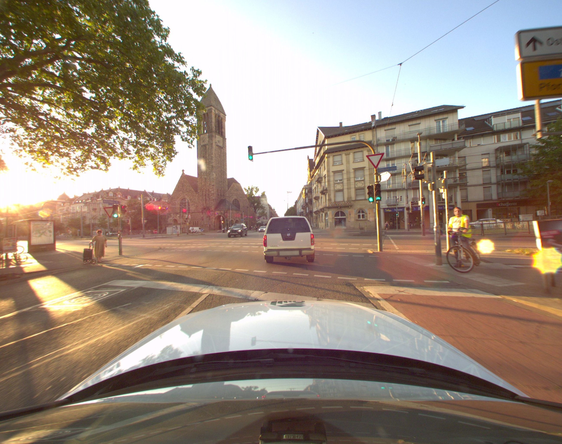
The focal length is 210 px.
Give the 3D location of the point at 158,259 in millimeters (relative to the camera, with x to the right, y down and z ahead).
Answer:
(-6072, 1846, 10097)

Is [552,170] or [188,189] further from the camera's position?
[188,189]

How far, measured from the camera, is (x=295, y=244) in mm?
7011

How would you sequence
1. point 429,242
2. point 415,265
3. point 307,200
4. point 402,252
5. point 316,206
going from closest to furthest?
1. point 415,265
2. point 402,252
3. point 429,242
4. point 316,206
5. point 307,200

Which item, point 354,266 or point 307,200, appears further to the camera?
point 307,200

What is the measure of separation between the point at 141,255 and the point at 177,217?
62.6 meters

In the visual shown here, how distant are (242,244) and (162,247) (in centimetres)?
794

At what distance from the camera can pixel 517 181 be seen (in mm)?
33185

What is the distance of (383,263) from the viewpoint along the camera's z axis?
7086 millimetres

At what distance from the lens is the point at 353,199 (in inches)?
1563

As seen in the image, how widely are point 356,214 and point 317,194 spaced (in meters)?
15.1

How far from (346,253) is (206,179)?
2661 inches

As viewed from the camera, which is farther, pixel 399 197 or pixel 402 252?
pixel 399 197

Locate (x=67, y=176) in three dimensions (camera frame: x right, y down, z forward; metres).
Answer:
(-19.14, -3.85, 18.51)

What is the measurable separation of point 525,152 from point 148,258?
169 feet

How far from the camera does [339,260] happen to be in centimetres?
790

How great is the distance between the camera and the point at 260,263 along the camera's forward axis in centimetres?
776

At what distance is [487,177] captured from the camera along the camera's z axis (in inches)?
1385

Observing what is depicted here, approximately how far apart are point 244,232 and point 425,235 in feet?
67.2

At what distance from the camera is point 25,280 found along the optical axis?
7300 millimetres

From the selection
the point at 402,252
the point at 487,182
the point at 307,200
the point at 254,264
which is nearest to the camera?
the point at 254,264

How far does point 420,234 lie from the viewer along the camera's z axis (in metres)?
19.0

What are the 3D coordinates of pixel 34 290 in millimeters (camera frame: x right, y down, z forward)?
(-6876, 1888, 5779)
